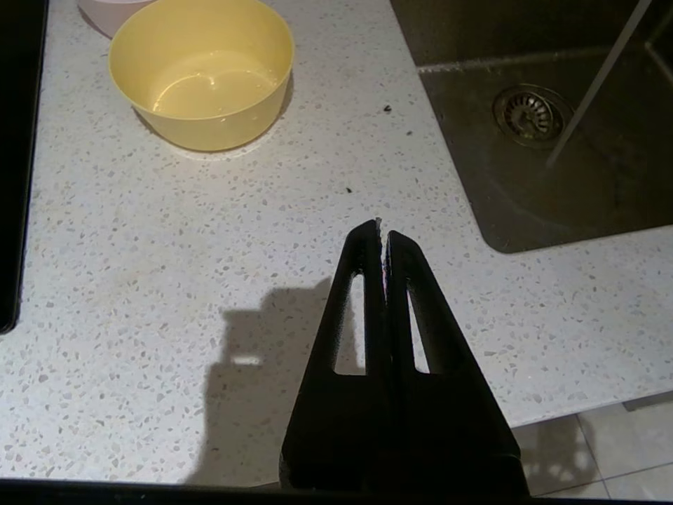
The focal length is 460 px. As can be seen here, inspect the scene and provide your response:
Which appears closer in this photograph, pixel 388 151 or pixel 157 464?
pixel 157 464

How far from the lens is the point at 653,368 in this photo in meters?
0.268

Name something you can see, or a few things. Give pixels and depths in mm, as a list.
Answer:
- yellow bowl (202, 71): 341 mm

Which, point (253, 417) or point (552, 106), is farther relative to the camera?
point (552, 106)

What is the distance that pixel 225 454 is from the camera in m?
0.235

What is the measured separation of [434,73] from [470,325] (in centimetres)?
49.1

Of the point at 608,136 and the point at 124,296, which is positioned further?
the point at 608,136

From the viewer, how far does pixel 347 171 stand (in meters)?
0.314

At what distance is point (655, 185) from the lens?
60.4cm

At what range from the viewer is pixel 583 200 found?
589 mm

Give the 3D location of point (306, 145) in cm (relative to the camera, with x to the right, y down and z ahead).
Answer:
(-2.1, -7.4, 32.1)

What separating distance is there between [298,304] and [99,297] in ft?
0.379

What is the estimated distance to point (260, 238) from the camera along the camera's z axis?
0.287 meters

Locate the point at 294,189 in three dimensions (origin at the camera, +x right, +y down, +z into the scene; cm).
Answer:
(-2.7, -4.2, 30.4)

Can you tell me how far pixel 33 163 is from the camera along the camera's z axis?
30.2cm

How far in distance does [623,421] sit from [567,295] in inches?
37.47

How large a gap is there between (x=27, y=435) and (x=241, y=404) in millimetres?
110

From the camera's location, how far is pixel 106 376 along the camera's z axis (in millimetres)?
248
